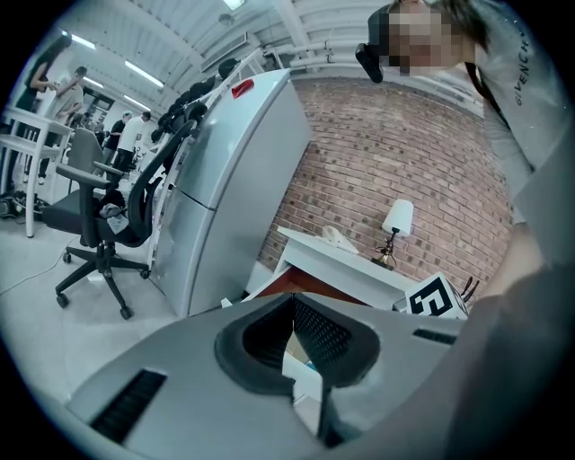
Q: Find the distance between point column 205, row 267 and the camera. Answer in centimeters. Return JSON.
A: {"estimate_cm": 60.7}
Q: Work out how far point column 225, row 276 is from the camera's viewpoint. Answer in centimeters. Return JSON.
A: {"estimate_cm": 76.8}
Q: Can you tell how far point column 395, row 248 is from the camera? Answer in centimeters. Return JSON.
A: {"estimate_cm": 70.6}
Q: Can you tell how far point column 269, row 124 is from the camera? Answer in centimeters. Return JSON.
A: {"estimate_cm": 58.3}
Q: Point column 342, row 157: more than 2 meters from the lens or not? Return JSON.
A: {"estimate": false}
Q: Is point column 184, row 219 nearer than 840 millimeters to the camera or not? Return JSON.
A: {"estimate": true}
